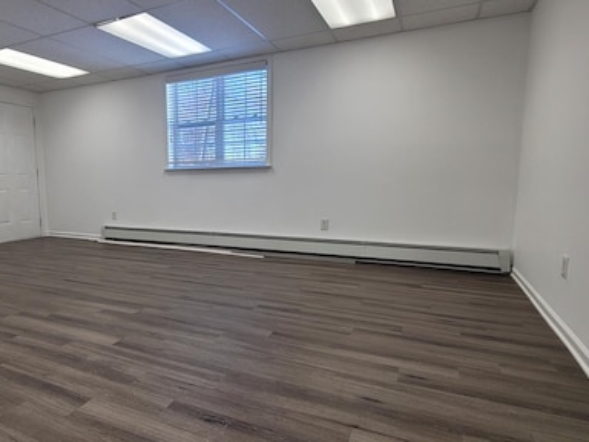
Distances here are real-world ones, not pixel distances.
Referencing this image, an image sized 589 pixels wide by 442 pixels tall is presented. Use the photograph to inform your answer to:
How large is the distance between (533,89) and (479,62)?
24.4 inches

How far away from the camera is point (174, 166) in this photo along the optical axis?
5284 millimetres

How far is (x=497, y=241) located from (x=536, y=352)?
2138 mm

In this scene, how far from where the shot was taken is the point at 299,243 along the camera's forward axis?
473 cm

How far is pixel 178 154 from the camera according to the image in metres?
5.25

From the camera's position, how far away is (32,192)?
592 centimetres

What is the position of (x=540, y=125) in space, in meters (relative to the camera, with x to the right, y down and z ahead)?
(1.83, -0.74, 3.41)

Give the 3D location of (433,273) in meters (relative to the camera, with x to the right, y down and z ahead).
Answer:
(1.29, 0.51, 4.12)

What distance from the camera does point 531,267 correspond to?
3.45 metres

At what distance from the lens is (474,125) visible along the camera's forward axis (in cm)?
422

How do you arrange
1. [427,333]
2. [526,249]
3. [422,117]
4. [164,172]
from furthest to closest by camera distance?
1. [164,172]
2. [422,117]
3. [526,249]
4. [427,333]

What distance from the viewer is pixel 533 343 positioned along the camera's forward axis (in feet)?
8.07

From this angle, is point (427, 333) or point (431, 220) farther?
point (431, 220)

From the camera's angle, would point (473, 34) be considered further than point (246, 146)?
No

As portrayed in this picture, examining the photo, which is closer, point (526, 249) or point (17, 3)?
point (17, 3)

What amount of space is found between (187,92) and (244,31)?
154 centimetres

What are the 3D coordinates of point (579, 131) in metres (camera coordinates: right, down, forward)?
(1.55, -0.50, 2.54)

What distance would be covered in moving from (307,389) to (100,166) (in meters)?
5.25

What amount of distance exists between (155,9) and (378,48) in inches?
91.9

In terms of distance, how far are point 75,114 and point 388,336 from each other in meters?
5.72

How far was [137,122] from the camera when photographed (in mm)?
5384

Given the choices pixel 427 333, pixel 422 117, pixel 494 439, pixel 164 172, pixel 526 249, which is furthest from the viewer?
pixel 164 172

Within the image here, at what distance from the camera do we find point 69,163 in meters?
5.88
